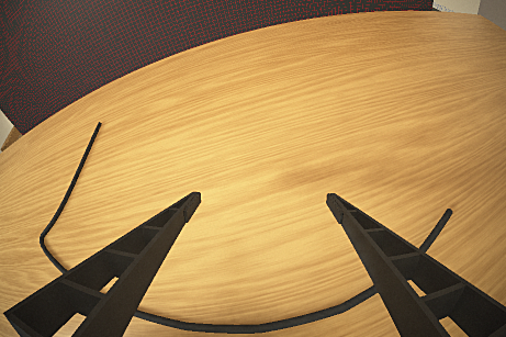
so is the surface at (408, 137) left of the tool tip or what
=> Nope.
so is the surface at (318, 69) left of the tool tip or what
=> Nope.
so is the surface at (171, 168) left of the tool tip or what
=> Yep.
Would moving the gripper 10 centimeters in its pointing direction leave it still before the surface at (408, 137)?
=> Nope.
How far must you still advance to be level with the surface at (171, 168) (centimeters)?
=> ~6.6 centimeters.
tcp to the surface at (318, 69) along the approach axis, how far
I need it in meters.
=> ~0.148 meters.
